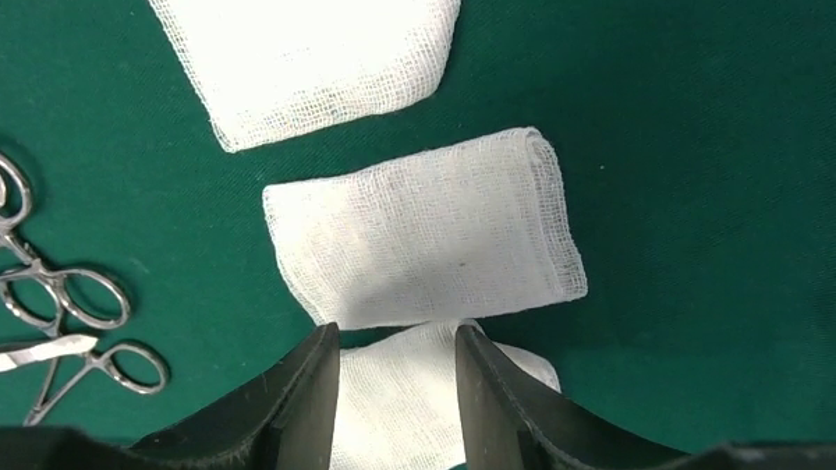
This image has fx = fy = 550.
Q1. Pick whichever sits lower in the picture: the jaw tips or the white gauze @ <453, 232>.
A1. the jaw tips

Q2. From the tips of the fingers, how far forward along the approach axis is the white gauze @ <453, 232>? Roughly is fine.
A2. 1cm

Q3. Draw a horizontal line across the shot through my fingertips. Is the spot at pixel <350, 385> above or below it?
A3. below

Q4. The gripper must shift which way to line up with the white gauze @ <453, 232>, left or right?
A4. right

